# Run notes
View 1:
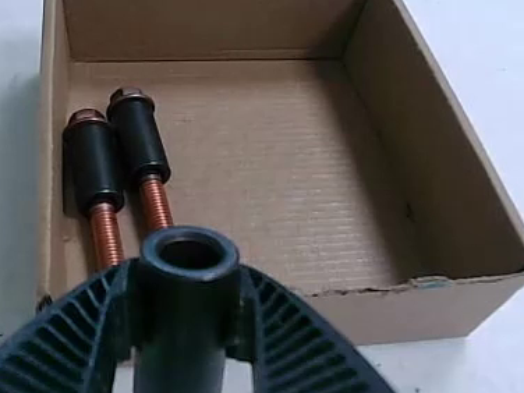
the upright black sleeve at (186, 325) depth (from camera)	12.5 centimetres
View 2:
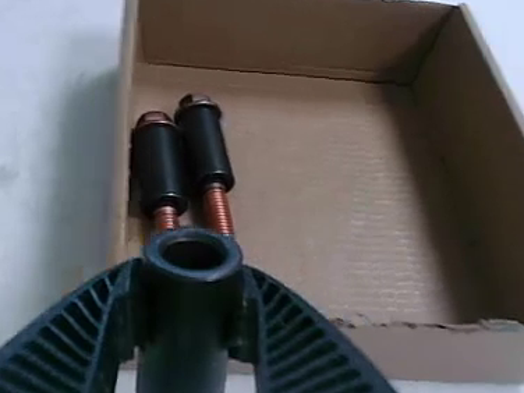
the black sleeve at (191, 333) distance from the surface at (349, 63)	20.6 centimetres
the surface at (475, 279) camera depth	25.9 centimetres
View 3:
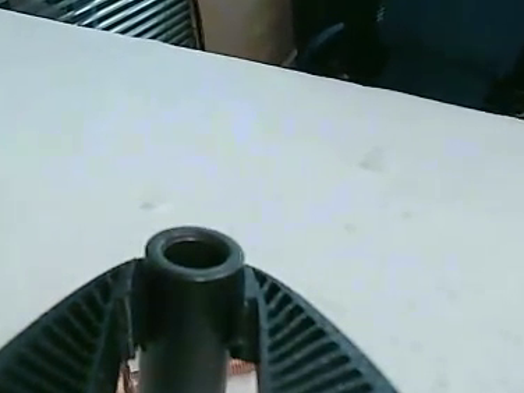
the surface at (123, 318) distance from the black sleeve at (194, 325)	1.5 centimetres
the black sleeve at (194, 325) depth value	12.8 centimetres
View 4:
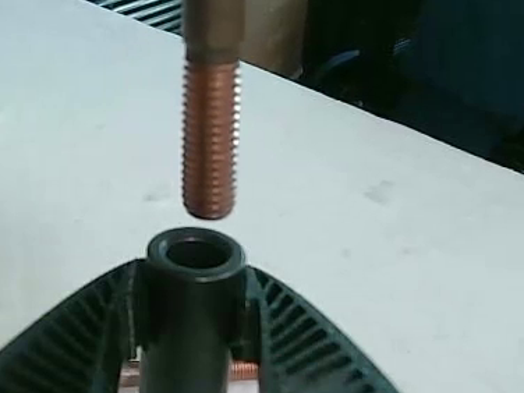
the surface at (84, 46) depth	52.3 centimetres
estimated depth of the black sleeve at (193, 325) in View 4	12.7 centimetres
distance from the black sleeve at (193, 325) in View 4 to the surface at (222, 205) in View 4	2.5 centimetres
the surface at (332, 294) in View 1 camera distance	18.9 centimetres
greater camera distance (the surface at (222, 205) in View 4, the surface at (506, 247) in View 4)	the surface at (506, 247) in View 4
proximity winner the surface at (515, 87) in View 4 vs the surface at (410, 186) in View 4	the surface at (410, 186) in View 4
